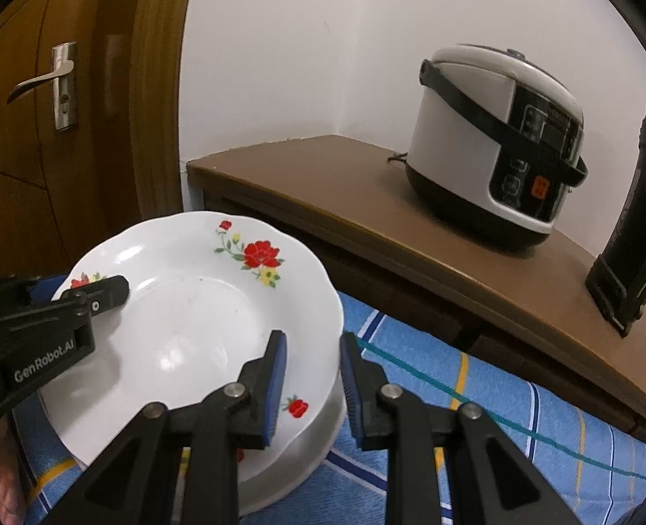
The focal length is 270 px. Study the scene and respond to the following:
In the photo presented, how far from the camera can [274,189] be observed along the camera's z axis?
0.831 feet

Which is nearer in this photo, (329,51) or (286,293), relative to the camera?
(286,293)

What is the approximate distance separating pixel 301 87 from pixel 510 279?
1.445 feet

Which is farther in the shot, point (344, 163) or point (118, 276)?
point (344, 163)

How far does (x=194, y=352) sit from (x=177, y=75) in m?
0.285

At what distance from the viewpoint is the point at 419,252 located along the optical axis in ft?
0.662

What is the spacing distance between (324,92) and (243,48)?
9.40 inches

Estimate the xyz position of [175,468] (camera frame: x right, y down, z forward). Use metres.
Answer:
(-0.045, 0.063, 0.054)

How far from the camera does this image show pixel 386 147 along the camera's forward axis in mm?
544

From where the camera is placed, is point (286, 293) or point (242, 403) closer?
point (242, 403)

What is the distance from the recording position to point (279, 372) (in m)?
0.096

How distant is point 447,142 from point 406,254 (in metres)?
0.122

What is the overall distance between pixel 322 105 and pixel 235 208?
34.2 cm

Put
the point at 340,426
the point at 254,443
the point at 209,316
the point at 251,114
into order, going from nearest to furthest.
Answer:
the point at 254,443, the point at 340,426, the point at 209,316, the point at 251,114

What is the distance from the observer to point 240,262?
0.545ft

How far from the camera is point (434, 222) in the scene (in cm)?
25.5

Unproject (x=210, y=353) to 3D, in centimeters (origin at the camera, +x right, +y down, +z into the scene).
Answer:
(-6.1, 5.0, 13.1)

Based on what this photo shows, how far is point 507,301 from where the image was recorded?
17.3cm

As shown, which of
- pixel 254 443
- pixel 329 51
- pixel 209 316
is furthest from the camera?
pixel 329 51

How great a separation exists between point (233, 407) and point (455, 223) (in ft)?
0.876

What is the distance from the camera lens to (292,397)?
101 mm

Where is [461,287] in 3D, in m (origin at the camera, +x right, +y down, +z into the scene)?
(0.109, 0.018, 0.191)

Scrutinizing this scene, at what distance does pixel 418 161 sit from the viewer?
26.5cm
